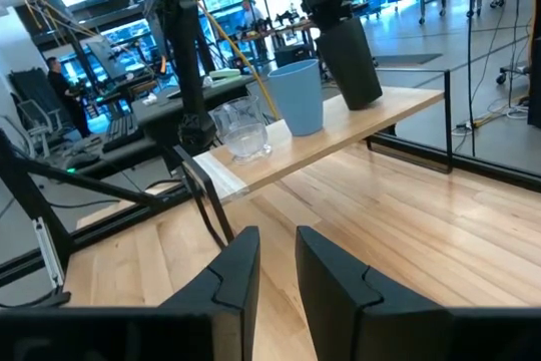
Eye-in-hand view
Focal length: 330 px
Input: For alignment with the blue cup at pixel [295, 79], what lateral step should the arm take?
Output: right 2.1 inches
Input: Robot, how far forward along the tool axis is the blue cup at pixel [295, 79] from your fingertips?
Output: 15.8 inches
